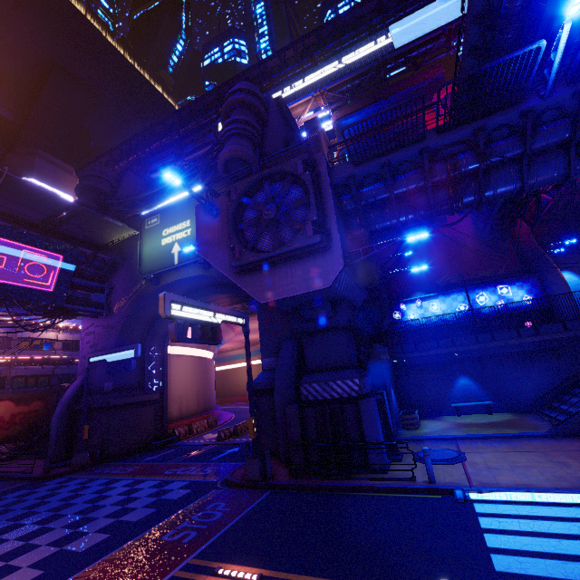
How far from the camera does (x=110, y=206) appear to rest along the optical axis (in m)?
25.5

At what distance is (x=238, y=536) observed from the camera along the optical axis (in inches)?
326

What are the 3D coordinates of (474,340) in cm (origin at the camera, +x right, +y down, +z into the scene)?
(1310, 357, 2059)

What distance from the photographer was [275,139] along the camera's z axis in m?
22.1

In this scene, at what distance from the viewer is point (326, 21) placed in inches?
1473

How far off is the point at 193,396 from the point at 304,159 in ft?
91.6

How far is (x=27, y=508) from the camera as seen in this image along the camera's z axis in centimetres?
1269

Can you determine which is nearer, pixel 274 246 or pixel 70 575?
pixel 70 575

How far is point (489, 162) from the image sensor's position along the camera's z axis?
1167cm

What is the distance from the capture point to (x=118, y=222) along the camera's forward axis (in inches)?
797

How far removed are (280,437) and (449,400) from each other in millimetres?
13186

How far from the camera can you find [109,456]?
20.6m

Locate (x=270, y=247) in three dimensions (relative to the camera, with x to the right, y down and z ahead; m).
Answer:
(-0.84, -1.81, 12.45)

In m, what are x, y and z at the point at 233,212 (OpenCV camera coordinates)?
(-2.58, -3.53, 13.20)

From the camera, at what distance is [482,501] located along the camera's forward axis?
8539mm

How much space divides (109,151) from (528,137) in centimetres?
6271

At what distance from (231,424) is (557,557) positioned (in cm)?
2957

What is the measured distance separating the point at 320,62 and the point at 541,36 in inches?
1407

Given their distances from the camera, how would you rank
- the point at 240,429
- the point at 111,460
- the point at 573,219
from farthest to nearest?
the point at 573,219 > the point at 240,429 > the point at 111,460

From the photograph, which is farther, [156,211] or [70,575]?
[156,211]

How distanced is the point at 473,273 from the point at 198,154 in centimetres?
4286

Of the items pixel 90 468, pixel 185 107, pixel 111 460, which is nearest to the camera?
pixel 90 468

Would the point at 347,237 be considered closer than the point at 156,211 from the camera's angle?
Yes
